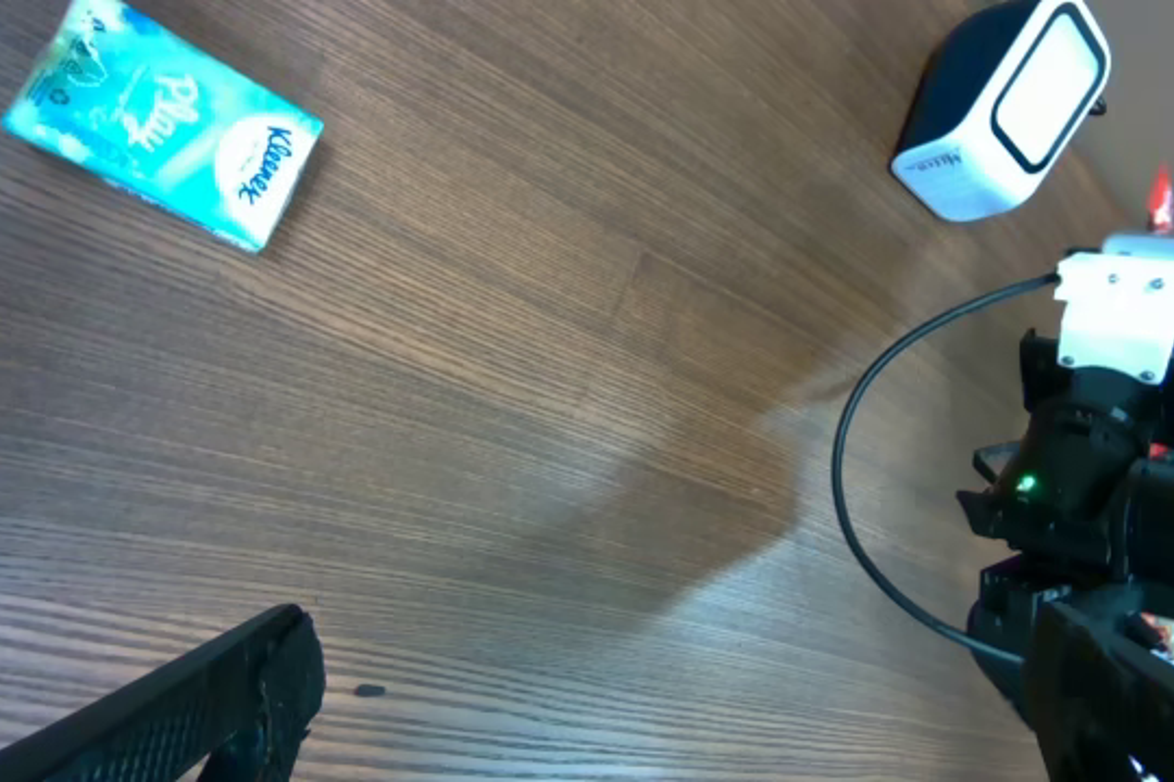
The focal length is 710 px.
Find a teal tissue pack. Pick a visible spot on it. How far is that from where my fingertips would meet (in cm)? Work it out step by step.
Where the fingertips would meet: at (665, 642), depth ~ 9.5 cm
Teal tissue pack: at (133, 105), depth ~ 22.0 cm
Forward = object depth - fingertip depth = 22.0 - 9.5 = 12.5 cm
Right of the fingertips ~ -16.9 cm
Down from the fingertips ~ -12.5 cm
Straight-line distance = sqrt(forward**2 + right**2 + down**2) = sqrt(12.5**2 + (-16.9)**2 + (-12.5)**2) = 24.5 cm
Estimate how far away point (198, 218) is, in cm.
23.6
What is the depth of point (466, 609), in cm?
33.3
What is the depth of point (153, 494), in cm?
25.7
